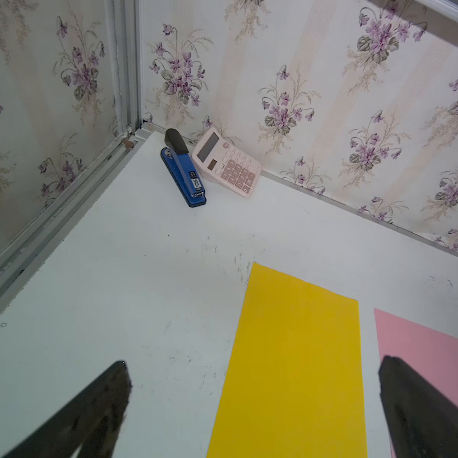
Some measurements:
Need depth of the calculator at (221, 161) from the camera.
Roughly 55.7 centimeters from the viewpoint.

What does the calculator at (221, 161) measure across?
14.6 centimeters wide.

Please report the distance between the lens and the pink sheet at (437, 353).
Approximately 47.0 centimeters.

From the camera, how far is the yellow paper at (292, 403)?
It's 35.0 centimeters away.

